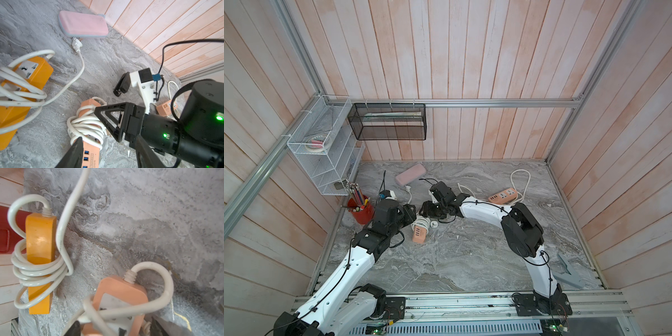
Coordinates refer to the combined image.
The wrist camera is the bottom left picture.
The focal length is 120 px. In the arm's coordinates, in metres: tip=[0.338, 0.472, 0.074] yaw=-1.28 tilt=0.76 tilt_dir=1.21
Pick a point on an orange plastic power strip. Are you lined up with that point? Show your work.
Orange plastic power strip: pixel (39, 264)
Where the gripper would land, going straight down: (125, 321)
Error right in the image ≈ -0.129 m
Error up in the image ≈ 0.040 m
Image right, in the arm's axes = (cos(yaw), sin(yaw)) = (cos(-1.28), sin(-1.28)) = (0.287, -0.958)
Image up, in the arm's axes = (-sin(yaw), cos(yaw)) = (0.958, 0.287)
Move = error right * image right + error up * image up = -0.129 * (0.287, -0.958) + 0.040 * (0.958, 0.287) = (0.001, 0.135) m
Goal = tip + move = (0.338, 0.472) + (0.001, 0.135) = (0.339, 0.607) m
Length of the move = sqrt(0.001^2 + 0.135^2) = 0.135 m
Lined up (within 0.02 m)? 0.135 >= 0.02, so no
